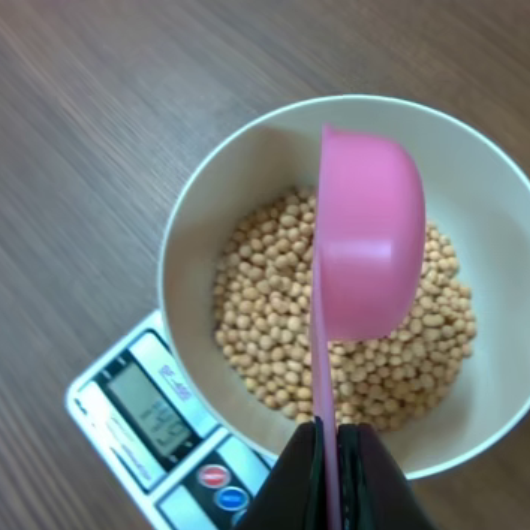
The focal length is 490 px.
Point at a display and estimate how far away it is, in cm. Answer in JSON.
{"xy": [154, 416], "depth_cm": 25.4}
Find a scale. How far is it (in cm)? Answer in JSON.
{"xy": [190, 473], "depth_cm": 24.4}
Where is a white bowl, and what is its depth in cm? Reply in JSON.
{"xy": [484, 202], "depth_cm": 23.4}
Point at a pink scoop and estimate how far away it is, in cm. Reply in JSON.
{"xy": [370, 207], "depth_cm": 13.2}
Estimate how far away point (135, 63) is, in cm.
35.7
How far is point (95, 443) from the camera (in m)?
0.25
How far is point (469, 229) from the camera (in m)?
0.25
